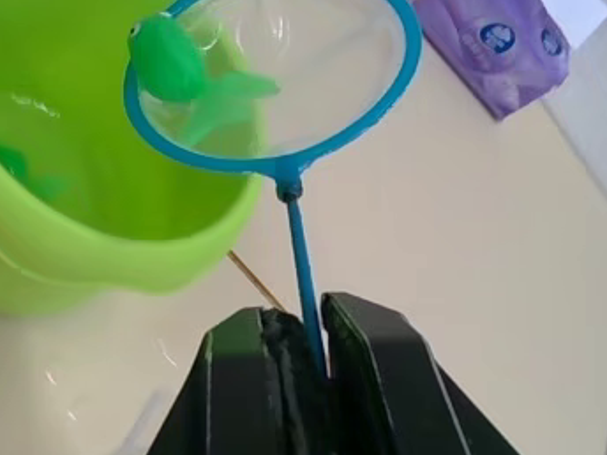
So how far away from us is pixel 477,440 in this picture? Close to 6.4 centimeters.
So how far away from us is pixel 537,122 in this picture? Close to 57.0 centimeters.
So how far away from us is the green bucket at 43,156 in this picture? Close to 25.9 centimeters.
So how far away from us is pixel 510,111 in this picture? Close to 54.7 centimeters.
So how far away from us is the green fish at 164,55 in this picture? Close to 17.6 centimeters.
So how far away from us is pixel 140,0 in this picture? Close to 23.0 centimeters.
